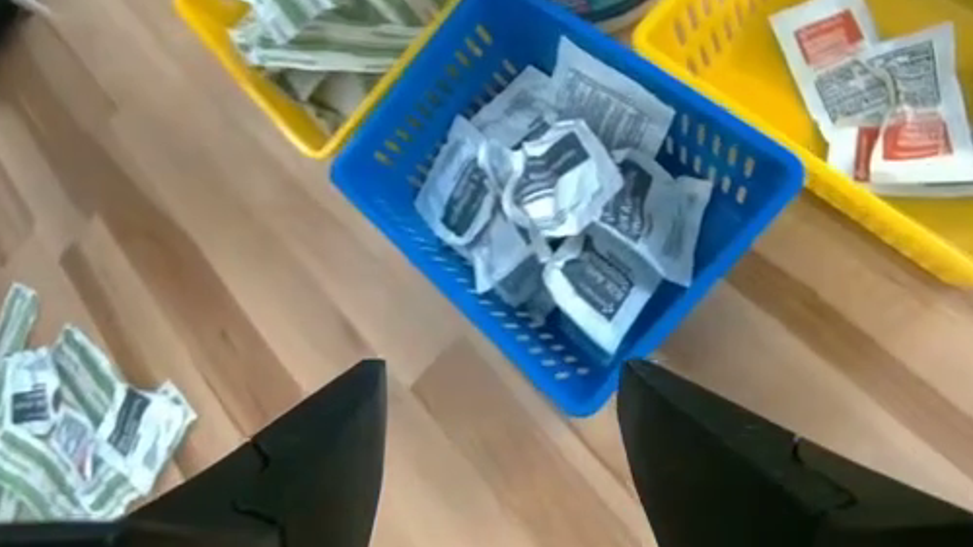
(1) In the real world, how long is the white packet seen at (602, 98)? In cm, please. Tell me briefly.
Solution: Maybe 5.3 cm.
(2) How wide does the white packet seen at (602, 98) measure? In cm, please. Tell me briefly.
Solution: Close to 2.5 cm.
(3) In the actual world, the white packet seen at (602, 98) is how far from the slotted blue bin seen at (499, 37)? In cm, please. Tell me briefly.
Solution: 6.2 cm or so.
